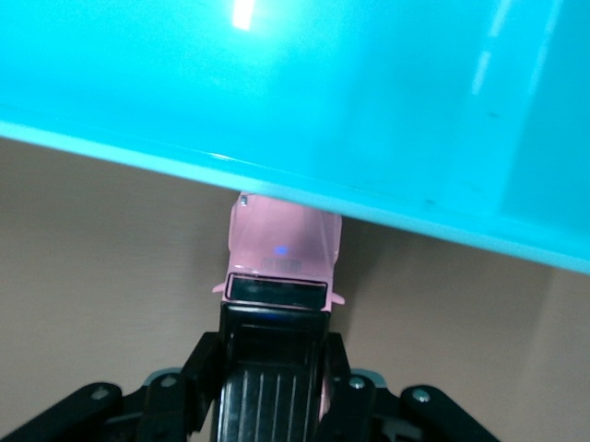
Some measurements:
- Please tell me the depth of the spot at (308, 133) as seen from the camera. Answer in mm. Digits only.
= 171
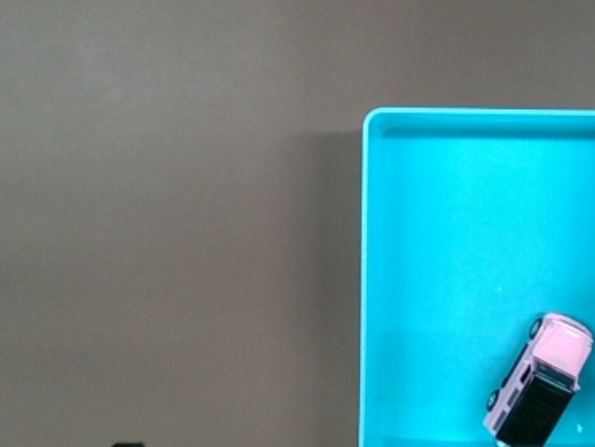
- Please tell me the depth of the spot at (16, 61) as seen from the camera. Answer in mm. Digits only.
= 613
